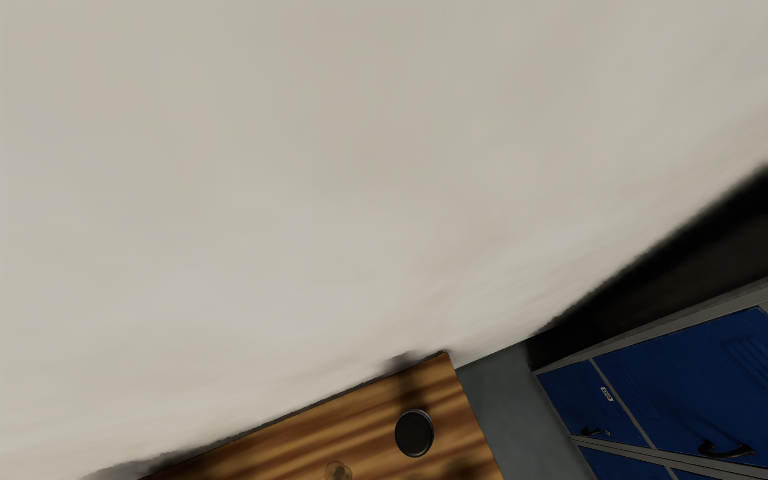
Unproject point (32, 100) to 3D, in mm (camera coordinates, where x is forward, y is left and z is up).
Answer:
(95, 116, 46)

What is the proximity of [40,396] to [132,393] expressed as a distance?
0.249 feet

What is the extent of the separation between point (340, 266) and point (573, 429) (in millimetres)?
1547

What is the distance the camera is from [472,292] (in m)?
0.461

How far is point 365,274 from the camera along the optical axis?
27.9 cm

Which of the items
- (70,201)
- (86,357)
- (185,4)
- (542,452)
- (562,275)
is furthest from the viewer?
(542,452)

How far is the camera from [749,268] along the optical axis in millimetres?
827

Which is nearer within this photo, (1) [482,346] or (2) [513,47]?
(2) [513,47]

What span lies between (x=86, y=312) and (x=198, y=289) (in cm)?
6.4

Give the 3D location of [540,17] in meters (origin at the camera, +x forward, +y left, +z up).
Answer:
(0.132, -0.072, 0.102)

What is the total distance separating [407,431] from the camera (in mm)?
516

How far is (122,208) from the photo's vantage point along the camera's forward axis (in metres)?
0.136

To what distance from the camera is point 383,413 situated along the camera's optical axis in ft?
2.504

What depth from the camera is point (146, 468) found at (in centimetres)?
73.3

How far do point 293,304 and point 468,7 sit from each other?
256 millimetres

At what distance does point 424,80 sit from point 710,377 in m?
0.862

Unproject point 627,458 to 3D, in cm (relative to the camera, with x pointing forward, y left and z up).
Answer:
(95.2, -80.9, -72.6)

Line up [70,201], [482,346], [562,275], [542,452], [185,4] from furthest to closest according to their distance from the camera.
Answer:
[542,452], [482,346], [562,275], [70,201], [185,4]

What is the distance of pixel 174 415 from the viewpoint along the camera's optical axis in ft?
1.445

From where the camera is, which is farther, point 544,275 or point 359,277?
point 544,275

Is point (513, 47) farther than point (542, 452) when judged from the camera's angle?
No

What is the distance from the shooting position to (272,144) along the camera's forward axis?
136mm

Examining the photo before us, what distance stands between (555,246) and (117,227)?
1.545ft
